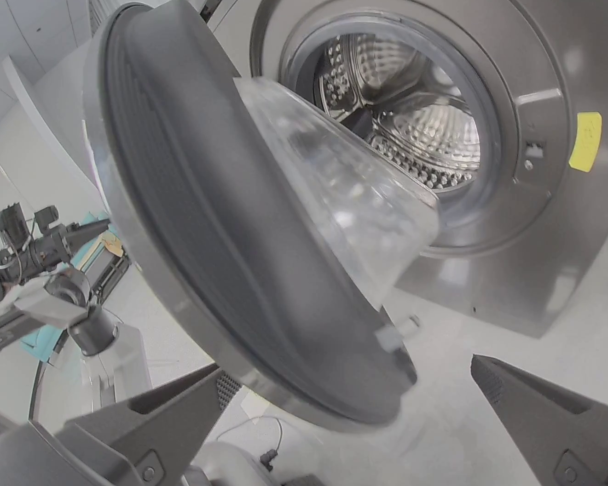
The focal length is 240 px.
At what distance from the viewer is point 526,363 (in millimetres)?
334

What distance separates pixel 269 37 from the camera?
265mm

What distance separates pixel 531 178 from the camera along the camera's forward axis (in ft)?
0.540

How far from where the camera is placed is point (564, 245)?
17.2 cm

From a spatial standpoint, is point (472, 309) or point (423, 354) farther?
point (423, 354)

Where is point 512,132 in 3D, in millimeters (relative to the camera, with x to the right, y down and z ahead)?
(186, -104, 153)

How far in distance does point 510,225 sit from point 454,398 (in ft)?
1.312

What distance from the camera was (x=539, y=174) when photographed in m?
0.155

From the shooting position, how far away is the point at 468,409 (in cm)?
35.6

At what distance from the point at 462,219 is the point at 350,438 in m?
0.531

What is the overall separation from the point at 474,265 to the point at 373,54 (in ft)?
1.704

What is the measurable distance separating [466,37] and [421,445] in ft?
2.134

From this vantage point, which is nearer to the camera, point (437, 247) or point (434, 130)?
point (437, 247)

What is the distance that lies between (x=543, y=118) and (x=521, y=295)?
11.90 inches

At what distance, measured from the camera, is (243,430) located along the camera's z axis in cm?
60.4

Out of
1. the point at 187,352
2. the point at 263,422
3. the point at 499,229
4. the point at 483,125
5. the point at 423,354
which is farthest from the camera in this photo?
the point at 187,352

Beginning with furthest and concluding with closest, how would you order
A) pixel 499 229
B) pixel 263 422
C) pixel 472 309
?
pixel 263 422
pixel 472 309
pixel 499 229

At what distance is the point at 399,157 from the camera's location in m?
0.564

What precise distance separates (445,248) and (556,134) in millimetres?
254

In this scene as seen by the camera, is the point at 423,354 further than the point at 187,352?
No

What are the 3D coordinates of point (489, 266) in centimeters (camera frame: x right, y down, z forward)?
(28.1, 3.9, 29.7)

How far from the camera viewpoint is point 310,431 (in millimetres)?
511

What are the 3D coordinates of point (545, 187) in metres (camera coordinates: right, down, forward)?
(0.233, -0.055, 0.157)
